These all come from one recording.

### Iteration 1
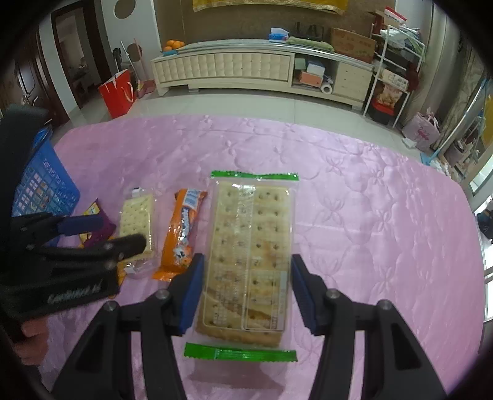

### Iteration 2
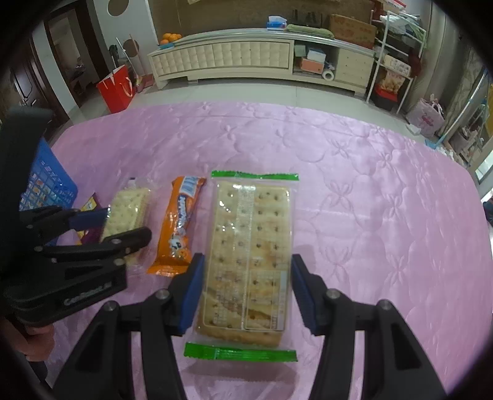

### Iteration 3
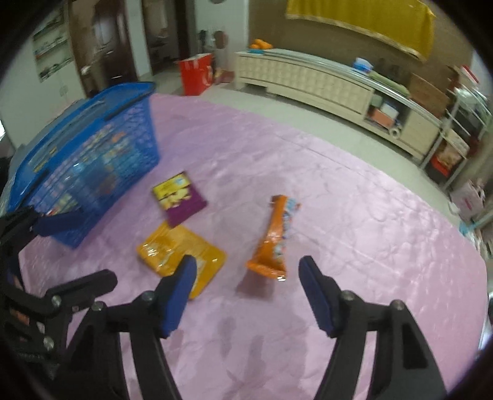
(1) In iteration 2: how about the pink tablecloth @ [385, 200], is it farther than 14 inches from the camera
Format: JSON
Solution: {"estimate": false}
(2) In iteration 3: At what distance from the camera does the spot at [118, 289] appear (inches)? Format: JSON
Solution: {"estimate_in": 6.7}
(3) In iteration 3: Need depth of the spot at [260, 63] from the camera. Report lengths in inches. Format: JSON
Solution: {"estimate_in": 46.0}
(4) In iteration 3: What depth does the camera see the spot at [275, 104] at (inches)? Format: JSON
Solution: {"estimate_in": 50.6}
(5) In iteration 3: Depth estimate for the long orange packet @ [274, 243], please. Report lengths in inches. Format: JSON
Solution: {"estimate_in": 7.3}
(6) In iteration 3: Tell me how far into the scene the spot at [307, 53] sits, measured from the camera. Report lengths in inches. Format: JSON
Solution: {"estimate_in": 45.0}
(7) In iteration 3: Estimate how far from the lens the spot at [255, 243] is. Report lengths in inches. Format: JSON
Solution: {"estimate_in": 8.3}
